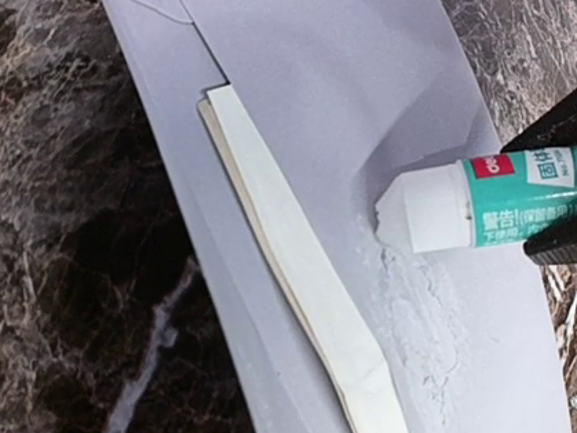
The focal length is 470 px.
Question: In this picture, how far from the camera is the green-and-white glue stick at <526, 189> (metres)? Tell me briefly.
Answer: 0.103 metres or so.

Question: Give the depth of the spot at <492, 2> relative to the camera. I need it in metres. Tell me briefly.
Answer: About 0.169 metres from the camera.

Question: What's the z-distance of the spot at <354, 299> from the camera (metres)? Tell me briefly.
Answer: Looks like 0.117 metres.

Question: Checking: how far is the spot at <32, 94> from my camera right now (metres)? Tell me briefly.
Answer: Maybe 0.087 metres.

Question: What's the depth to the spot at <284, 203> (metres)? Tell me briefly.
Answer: Approximately 0.110 metres.

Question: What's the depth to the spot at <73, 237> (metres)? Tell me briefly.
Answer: About 0.089 metres.

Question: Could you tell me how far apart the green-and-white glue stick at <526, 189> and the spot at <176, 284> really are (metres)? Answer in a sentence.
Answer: It comes to 0.084 metres.

